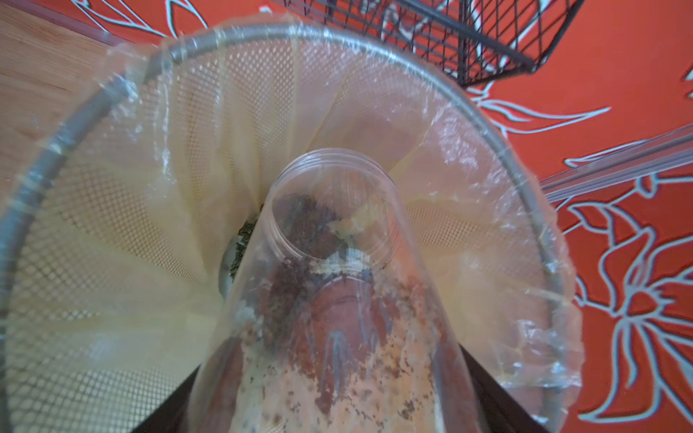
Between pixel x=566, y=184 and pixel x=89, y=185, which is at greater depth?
Farther: pixel x=566, y=184

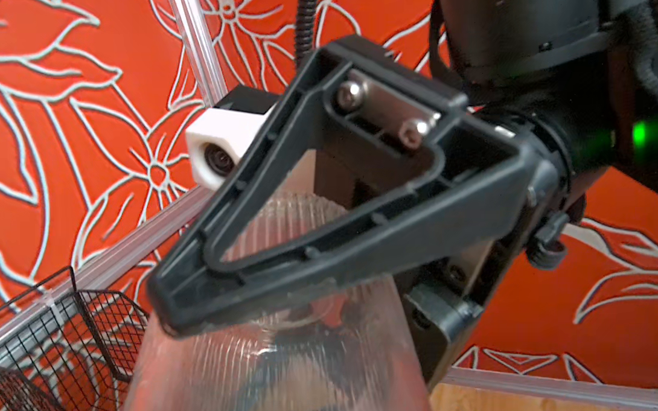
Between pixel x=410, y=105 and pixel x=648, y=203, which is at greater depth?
Farther: pixel x=648, y=203

